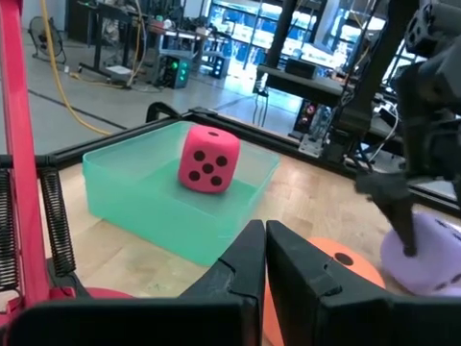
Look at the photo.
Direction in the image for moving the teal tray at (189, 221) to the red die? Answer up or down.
Up.
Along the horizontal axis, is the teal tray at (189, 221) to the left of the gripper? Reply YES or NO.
YES.
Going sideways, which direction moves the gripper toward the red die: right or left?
Left.
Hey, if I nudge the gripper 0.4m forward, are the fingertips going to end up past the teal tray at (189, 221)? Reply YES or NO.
YES.
